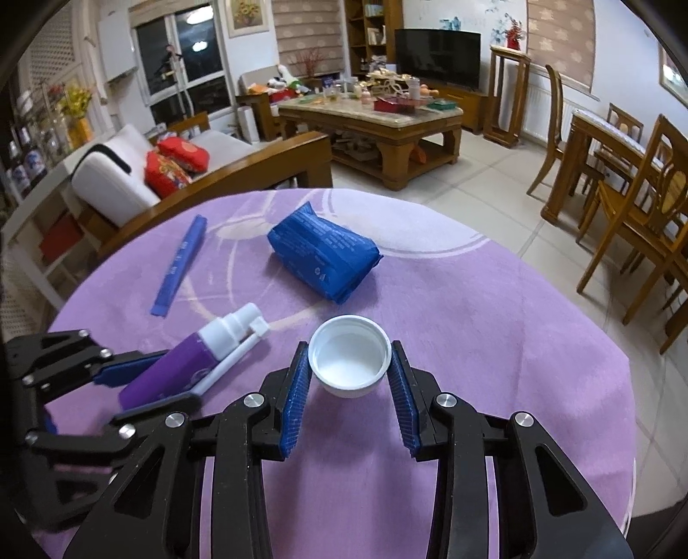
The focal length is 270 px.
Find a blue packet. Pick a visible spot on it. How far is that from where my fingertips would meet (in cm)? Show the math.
Where the fingertips would meet: at (348, 361), depth ≈ 12.9 cm
Blue packet: at (326, 255), depth ≈ 15.8 cm
Ahead = object depth - fingertip depth = 15.8 - 12.9 = 2.9 cm
Right of the fingertips ≈ -1.3 cm
Down from the fingertips ≈ -5.6 cm
Straight-line distance = sqrt(ahead^2 + right^2 + down^2) = sqrt(2.9^2 + (-1.3)^2 + (-5.6)^2) = 6.4 cm
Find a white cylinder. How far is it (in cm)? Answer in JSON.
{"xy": [247, 121], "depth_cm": 238.3}
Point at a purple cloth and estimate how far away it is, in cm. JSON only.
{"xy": [471, 315], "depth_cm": 14.6}
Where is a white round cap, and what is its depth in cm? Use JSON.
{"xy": [349, 350], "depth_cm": 11.8}
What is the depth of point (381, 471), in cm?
10.2
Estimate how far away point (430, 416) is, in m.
0.072
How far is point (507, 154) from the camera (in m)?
2.026
